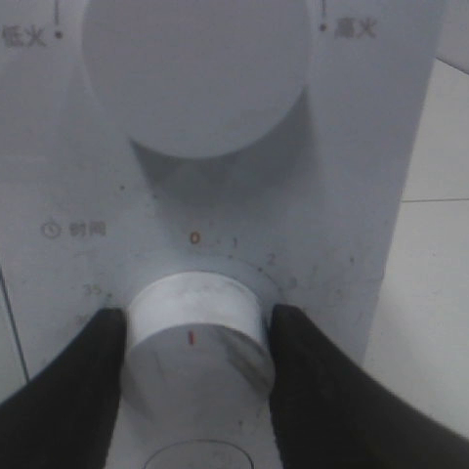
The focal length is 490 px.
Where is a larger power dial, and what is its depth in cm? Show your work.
Location: (198, 68)
Opposite edges: (91, 79), (305, 79)
Size in pixels = 305 − 91 = 214 px
True size ≈ 3.5 cm
Depth = focal length × true size / size in pixels = 490 × 3.5 / 214 = 8.0 cm
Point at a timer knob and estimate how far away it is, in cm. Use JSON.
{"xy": [193, 342], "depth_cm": 10.7}
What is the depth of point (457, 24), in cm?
73.5
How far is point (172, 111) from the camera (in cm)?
8.2
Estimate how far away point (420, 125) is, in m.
0.560
